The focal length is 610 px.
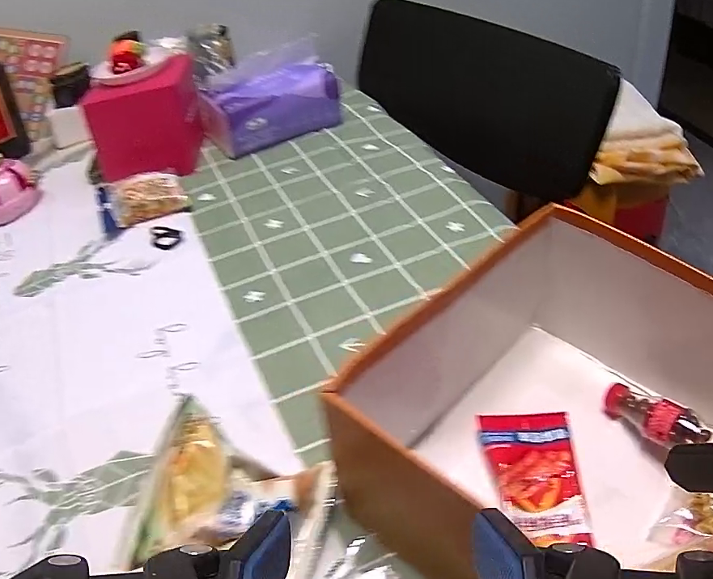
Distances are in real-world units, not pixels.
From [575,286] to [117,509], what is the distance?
34.3 centimetres

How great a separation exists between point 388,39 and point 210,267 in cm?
45.3

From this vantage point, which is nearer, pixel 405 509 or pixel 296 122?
pixel 405 509

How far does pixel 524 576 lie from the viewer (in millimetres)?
100

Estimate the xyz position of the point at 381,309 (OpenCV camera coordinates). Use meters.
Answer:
(0.020, 0.016, 0.480)

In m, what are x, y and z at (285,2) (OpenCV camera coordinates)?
(-0.115, -0.464, 0.890)

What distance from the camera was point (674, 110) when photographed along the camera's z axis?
7.700ft

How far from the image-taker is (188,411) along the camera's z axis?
320 millimetres

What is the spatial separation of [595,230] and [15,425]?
447mm

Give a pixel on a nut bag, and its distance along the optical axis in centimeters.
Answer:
(148,196), 59.9 centimeters

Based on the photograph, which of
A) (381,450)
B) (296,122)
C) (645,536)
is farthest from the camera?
(296,122)

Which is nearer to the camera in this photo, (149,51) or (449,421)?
(449,421)

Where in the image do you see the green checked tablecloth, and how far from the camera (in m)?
(346,196), 0.610 m

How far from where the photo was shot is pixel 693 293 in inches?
12.93

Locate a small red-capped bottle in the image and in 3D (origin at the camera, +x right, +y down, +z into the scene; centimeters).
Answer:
[654,416], at (18.7, 7.5, 34.1)

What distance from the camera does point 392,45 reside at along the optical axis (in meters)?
0.79

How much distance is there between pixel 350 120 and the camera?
747 millimetres

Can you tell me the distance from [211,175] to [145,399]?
32.3cm

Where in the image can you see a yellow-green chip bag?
[188,471]

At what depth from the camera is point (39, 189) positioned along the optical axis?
2.303 feet

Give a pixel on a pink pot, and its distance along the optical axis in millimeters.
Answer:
(6, 192), 634 millimeters

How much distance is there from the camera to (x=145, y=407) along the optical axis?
420 mm

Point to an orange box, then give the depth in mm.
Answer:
(403,471), 252 mm
